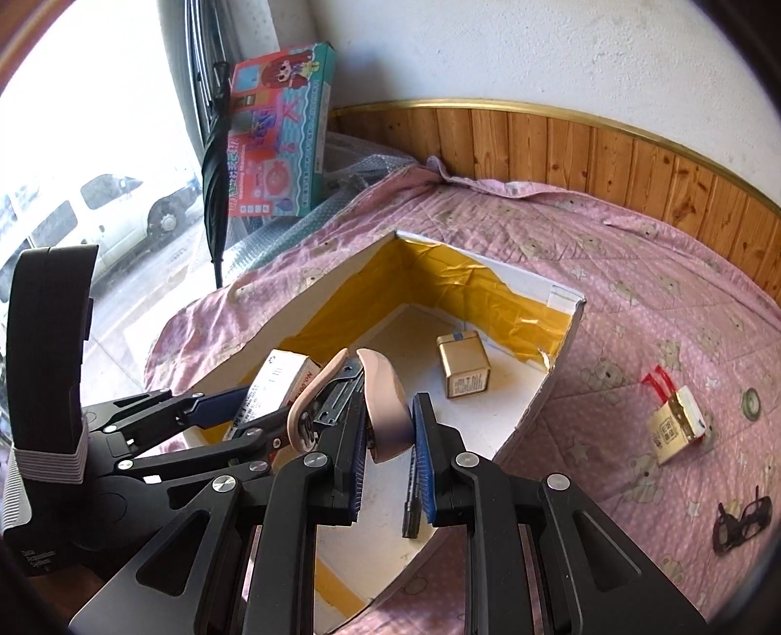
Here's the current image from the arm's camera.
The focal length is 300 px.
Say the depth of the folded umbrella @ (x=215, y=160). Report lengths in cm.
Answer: 55.7 cm
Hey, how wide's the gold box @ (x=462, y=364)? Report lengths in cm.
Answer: 4.5 cm
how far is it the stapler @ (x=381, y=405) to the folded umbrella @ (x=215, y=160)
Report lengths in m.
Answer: 0.735 m
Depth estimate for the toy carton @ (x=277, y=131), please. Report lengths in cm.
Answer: 60.8 cm
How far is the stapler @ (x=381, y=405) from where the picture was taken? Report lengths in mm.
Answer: 112 mm
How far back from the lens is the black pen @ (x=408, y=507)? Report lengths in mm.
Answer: 230 mm
